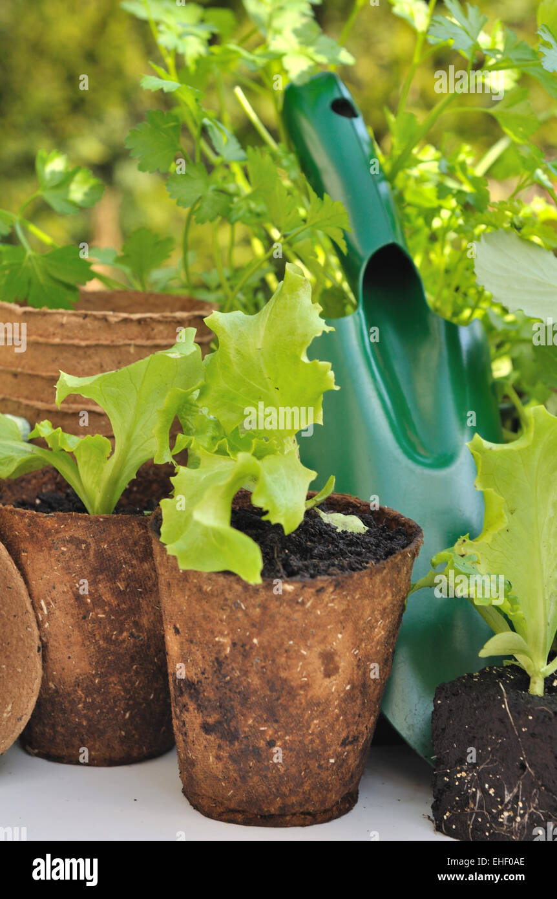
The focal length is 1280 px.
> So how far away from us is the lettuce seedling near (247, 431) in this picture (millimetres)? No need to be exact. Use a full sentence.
Relative to the camera, the lettuce seedling near (247, 431) sits at a depth of 385mm.
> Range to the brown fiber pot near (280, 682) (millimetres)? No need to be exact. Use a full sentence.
From the viewpoint of this photo, the brown fiber pot near (280, 682) is 366mm away.
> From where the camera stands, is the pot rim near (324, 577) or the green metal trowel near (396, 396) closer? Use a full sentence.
Depth-wise, of the pot rim near (324, 577) and the green metal trowel near (396, 396), the nearer is the pot rim.
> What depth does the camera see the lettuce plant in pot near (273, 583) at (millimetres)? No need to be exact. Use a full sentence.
The lettuce plant in pot near (273, 583) appears at a camera distance of 356mm.
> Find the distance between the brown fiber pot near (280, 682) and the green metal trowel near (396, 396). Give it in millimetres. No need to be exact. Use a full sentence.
A string stretched from the brown fiber pot near (280, 682) to the green metal trowel near (396, 396) would measure 149mm.
